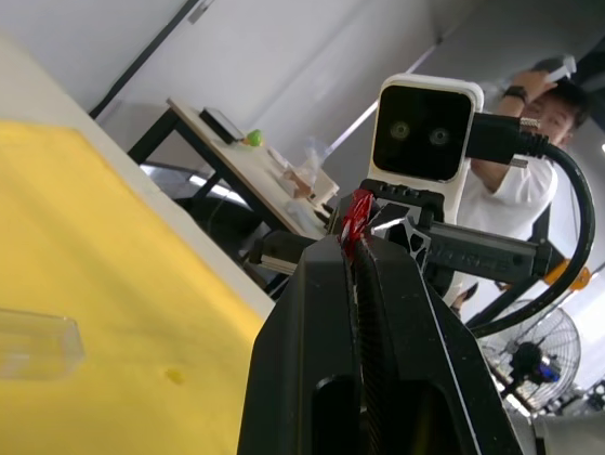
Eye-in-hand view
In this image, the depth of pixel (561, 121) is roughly 105 cm.
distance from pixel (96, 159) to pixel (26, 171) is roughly 15 cm
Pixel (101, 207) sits 48 cm from the camera.
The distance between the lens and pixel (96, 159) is 56 cm.
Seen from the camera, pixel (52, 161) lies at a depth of 47 cm.
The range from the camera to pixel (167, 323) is 40 cm.
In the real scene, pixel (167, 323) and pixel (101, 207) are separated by 17 cm, point to point.
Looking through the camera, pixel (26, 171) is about 41 cm away.
